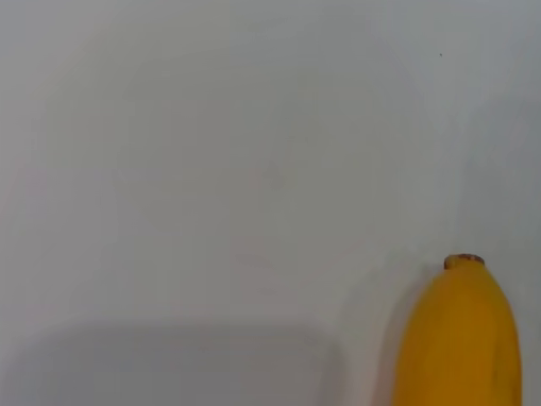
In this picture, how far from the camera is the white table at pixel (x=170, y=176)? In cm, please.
23.5 cm
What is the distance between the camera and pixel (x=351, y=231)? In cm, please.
24.4 cm
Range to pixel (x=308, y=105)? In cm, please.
27.3 cm
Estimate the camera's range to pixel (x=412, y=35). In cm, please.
31.8 cm
